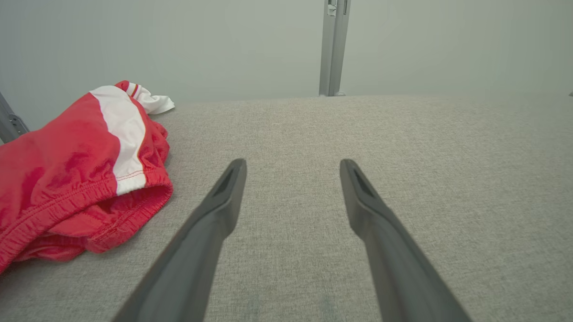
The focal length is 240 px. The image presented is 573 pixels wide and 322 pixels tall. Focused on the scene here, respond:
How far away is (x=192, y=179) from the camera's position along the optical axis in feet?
0.799

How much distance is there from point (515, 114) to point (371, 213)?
45.1 centimetres

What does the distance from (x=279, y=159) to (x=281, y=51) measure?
0.498m

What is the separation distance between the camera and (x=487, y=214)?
0.671 feet

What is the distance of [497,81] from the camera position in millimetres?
775

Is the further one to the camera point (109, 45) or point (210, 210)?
point (109, 45)

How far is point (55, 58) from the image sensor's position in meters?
0.605

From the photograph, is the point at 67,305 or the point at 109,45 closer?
the point at 67,305

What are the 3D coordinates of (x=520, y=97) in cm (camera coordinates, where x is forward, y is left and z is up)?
(42.5, -44.8, 12.1)

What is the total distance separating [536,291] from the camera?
0.158 metres

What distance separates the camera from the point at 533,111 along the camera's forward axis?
37.2 centimetres

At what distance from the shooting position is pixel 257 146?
28.7cm

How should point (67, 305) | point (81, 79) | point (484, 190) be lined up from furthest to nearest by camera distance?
point (81, 79)
point (484, 190)
point (67, 305)

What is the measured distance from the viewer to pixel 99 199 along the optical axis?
176mm

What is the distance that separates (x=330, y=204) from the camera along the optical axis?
0.707 ft

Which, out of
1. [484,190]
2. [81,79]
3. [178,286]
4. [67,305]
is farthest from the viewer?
[81,79]

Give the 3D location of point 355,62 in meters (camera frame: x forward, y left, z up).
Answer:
(0.707, -0.211, 0.304)

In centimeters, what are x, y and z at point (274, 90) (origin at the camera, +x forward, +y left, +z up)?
(72.4, 3.7, 22.3)

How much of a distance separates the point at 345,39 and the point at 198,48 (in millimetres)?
416

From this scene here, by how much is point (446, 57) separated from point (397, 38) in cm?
18.6

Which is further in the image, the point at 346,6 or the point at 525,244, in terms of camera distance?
the point at 346,6

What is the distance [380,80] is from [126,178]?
2.496 ft

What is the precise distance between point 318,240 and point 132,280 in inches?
5.59
